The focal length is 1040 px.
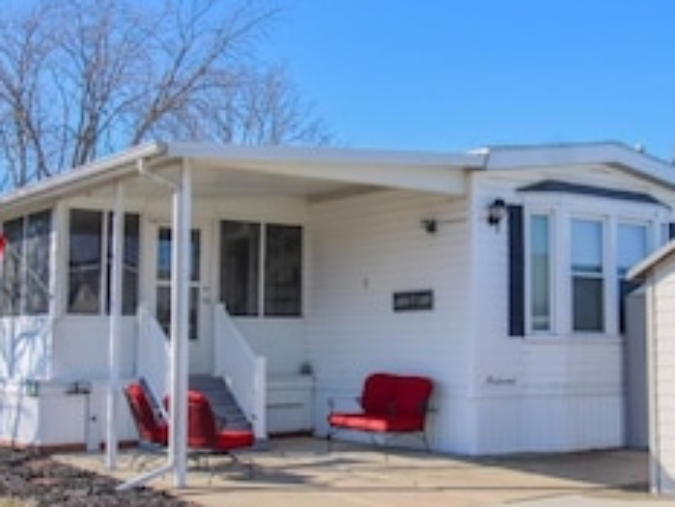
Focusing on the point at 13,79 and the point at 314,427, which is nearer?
the point at 314,427

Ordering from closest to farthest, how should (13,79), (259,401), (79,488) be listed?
(79,488) → (259,401) → (13,79)

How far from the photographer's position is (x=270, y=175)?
11224 millimetres

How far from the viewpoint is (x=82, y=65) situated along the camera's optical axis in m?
27.0

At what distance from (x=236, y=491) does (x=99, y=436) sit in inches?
152

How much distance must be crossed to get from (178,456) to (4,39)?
64.5 feet

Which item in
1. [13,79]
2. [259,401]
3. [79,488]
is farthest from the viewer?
[13,79]

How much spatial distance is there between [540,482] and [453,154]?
3943mm

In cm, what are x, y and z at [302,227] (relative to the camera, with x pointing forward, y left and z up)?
(1473, 47, 36)

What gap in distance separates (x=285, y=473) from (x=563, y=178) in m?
5.14

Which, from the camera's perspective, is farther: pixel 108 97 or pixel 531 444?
pixel 108 97

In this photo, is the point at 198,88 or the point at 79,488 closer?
the point at 79,488

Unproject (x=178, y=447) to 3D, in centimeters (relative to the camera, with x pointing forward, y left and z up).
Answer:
(977, 148, -182)

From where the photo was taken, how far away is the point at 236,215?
1422cm

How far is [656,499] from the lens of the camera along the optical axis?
887 centimetres

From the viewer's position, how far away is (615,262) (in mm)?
13256

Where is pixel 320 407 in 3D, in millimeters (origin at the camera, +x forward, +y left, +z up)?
(14183, 221, -2106)

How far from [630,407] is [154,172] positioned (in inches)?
268

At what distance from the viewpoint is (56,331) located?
12695 millimetres

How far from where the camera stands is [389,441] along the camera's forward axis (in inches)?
500

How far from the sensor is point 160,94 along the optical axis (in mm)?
27224

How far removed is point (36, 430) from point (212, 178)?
376 cm

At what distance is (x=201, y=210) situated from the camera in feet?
45.8
